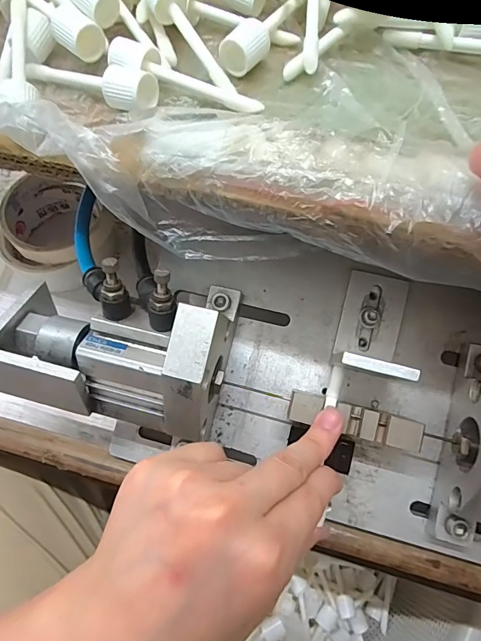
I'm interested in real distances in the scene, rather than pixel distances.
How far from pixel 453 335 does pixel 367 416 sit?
0.263 ft

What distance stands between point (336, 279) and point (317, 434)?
0.330 ft

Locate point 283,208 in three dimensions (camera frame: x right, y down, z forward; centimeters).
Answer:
(1.7, -4.5, 16.4)

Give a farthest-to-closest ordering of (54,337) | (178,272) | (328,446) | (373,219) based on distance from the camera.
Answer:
1. (178,272)
2. (54,337)
3. (328,446)
4. (373,219)

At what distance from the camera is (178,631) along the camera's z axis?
0.446ft

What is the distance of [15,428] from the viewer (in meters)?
0.280

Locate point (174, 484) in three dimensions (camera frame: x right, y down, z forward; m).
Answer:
(-0.024, 0.061, 0.151)

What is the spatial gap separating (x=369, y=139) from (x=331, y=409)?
129 millimetres

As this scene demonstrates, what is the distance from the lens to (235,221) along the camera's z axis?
0.179m

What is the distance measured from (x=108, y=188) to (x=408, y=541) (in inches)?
9.84

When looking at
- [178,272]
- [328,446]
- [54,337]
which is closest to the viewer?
[328,446]

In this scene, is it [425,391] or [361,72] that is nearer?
[361,72]

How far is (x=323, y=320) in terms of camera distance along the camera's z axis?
0.255 m

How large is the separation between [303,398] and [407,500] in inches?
3.65

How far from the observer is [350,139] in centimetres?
16.3

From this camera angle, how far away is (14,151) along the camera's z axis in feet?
0.646

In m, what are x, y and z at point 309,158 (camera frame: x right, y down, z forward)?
(0.027, -0.064, 0.160)

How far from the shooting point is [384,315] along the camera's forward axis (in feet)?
0.802

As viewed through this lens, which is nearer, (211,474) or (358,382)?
(211,474)

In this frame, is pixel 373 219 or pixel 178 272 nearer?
pixel 373 219

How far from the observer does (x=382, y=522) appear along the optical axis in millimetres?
239

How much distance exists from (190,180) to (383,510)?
0.213 metres

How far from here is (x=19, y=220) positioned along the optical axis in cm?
34.1
